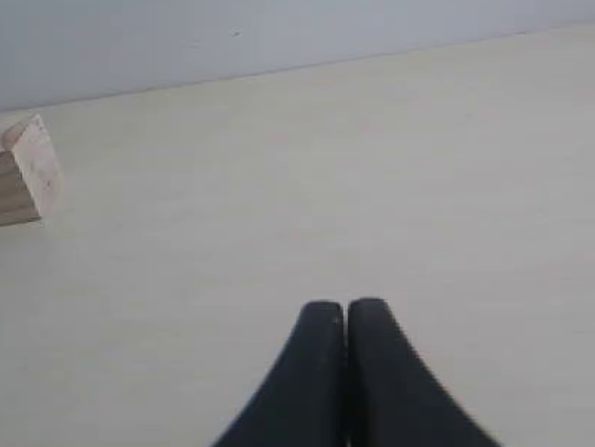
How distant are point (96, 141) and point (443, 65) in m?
0.31

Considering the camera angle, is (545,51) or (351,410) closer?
(351,410)

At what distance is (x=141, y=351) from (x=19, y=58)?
1.263 feet

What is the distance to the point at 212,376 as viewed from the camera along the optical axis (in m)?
0.39

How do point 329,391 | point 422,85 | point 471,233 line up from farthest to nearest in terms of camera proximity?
point 422,85 → point 471,233 → point 329,391

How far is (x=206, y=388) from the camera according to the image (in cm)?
38.2

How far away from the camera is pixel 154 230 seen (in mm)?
507

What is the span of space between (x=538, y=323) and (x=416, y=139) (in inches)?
8.10

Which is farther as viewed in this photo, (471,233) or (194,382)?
(471,233)

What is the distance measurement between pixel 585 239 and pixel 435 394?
0.36 metres

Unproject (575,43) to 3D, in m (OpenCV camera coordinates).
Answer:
(0.247, -0.159, 0.628)

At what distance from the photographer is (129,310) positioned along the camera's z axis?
1.458 ft

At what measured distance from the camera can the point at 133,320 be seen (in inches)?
17.18

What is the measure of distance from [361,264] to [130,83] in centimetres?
35.9

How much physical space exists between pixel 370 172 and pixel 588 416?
239mm

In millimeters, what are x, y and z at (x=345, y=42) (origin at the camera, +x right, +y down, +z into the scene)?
(45, -169, 668)

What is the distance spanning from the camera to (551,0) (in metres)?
0.64

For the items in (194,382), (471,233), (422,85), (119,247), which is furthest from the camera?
(422,85)

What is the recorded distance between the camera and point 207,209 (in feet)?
1.69

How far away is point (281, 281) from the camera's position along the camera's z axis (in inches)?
17.25

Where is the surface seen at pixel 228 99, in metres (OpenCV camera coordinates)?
(-0.062, -0.111, 0.654)

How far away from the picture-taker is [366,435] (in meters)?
0.09

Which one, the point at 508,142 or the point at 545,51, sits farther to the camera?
the point at 545,51
